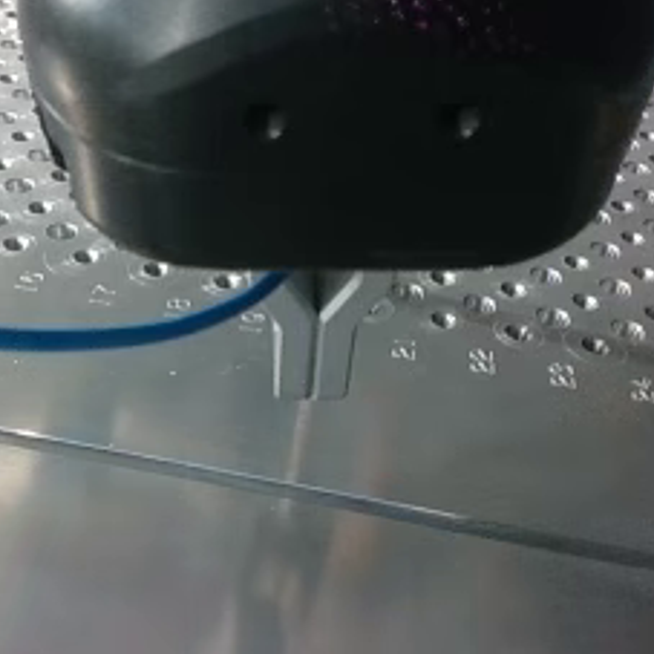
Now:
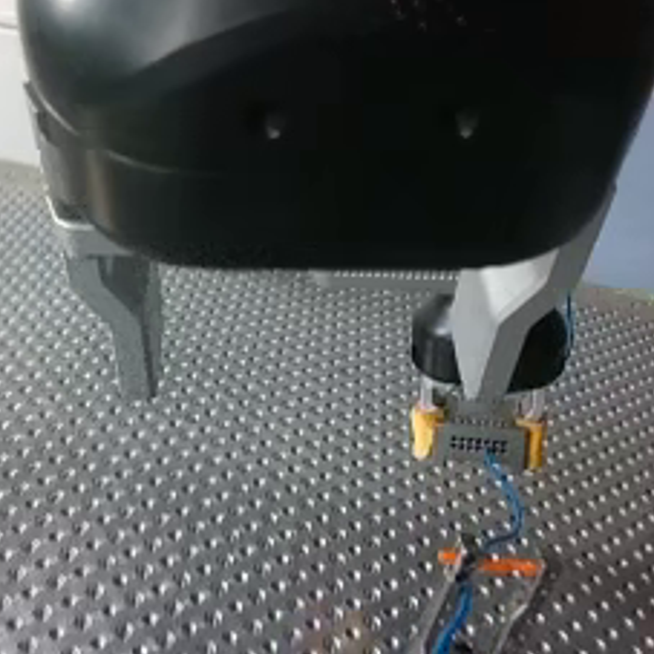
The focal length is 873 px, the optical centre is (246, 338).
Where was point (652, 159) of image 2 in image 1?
out of view
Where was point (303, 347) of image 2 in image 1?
out of view
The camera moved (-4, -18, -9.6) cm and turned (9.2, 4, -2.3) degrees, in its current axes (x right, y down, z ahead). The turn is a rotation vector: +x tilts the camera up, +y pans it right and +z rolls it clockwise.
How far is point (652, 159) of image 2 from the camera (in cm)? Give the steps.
In image 1: out of view, so can't triangulate
Depth by eye ≈ 101.3 cm
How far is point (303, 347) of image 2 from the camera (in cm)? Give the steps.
In image 1: out of view, so can't triangulate
Depth by eye ≈ 67.7 cm
